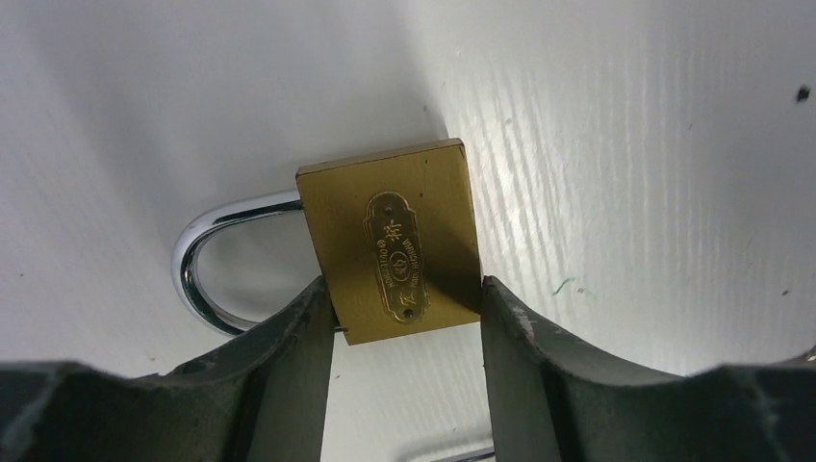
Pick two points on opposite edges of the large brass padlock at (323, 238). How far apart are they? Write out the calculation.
Physical size ≈ 5.1 cm
Edges: (310, 165), (338, 318)
Size in the image = √((338 - 310)² + (318 - 165)²) = 156 px
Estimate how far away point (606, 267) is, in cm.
15.7
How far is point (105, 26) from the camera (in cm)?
11.8
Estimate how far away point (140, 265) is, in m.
0.146
